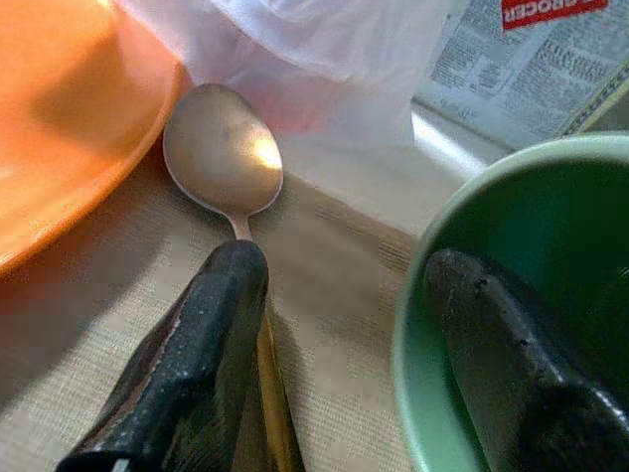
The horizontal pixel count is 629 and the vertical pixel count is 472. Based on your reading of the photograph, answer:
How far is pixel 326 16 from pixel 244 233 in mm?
74

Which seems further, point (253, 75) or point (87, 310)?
point (253, 75)

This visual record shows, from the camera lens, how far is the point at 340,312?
0.121m

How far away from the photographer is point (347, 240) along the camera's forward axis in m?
0.142

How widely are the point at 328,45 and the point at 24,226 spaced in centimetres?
10.3

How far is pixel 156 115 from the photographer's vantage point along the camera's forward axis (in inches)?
5.13

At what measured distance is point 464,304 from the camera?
0.084 m

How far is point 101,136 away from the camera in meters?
0.120

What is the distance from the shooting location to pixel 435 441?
0.102 meters

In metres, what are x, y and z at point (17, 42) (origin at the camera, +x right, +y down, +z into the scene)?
(-0.106, -0.069, 0.141)

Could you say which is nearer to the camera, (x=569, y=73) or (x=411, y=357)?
(x=411, y=357)

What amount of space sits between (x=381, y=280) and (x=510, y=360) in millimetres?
71

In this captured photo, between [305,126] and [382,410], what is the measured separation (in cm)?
11.2

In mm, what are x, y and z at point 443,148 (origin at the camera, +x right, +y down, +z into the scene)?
(69, -47, 215)

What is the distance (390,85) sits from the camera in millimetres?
154

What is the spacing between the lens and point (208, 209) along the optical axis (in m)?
0.125

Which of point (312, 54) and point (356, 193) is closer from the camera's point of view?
point (312, 54)

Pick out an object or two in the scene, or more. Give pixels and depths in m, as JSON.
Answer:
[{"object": "spoon", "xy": [221, 157], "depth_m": 0.134}]
